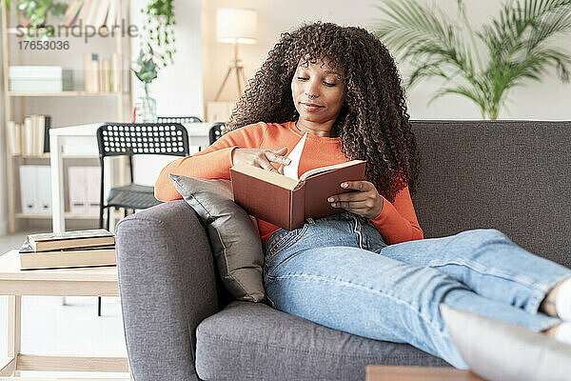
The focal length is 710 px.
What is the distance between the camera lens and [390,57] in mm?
2068

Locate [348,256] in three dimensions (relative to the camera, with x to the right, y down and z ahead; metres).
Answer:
(0.14, 0.15, 1.56)

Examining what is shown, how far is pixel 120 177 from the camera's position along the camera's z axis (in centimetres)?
478

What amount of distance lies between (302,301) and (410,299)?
0.30 metres

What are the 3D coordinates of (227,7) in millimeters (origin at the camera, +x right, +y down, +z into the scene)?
(-388, -1234, 4762)

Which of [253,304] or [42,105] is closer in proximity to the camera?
[253,304]

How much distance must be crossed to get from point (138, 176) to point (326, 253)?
329 centimetres

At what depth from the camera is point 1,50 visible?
4754 mm

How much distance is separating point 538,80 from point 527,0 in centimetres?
51

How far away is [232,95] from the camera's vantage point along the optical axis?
4.89 m

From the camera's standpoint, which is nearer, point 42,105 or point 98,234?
point 98,234

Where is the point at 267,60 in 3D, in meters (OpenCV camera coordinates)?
(-0.05, -0.39, 2.12)

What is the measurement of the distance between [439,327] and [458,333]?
4.6 inches

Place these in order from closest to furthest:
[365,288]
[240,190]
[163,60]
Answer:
1. [365,288]
2. [240,190]
3. [163,60]

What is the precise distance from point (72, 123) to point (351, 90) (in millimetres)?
3502

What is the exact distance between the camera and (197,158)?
1.90 m

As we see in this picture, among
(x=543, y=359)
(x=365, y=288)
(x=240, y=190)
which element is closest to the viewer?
(x=543, y=359)

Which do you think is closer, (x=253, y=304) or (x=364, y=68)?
(x=253, y=304)

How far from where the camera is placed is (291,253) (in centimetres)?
169

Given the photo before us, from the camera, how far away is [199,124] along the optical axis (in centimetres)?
345

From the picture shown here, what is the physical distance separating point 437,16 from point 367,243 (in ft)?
10.6

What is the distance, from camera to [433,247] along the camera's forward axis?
1.58 meters

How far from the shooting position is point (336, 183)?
65.4 inches
